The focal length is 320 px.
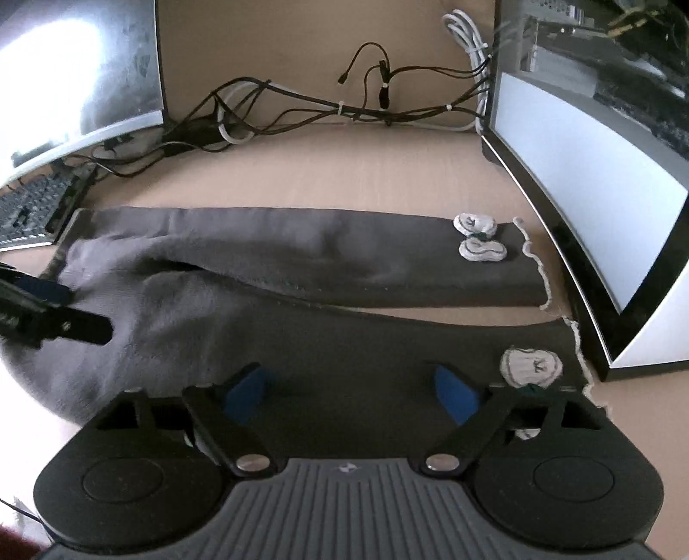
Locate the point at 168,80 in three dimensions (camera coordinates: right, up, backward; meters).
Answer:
(-0.293, 0.350, -0.377)

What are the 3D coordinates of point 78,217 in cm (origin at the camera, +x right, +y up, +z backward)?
(-29.3, 8.4, -25.1)

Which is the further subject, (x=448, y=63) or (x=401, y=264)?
(x=448, y=63)

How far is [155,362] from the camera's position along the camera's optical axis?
0.530 feet

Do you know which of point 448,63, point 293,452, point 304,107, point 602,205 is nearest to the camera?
point 293,452

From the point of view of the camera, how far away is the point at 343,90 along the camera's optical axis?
39.9 cm

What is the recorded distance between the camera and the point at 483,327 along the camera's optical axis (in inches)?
6.88

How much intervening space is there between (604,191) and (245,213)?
10.95 inches

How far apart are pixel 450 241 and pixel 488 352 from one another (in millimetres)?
96

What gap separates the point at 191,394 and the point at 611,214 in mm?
235

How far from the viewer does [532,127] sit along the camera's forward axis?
0.806ft

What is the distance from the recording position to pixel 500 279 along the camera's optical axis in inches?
7.79

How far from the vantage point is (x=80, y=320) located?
0.417 feet

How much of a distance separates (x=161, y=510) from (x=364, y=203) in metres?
0.270

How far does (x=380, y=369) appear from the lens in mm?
159

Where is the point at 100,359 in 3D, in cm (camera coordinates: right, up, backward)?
(-16.1, -4.2, -16.0)

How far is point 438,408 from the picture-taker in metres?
0.143

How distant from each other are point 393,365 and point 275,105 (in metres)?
0.427

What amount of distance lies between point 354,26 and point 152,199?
0.350m

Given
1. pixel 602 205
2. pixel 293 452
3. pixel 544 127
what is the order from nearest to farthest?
pixel 293 452
pixel 602 205
pixel 544 127

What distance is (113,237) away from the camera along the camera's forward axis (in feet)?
0.784

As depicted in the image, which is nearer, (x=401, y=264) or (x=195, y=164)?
(x=401, y=264)

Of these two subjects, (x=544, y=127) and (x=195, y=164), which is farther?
(x=195, y=164)
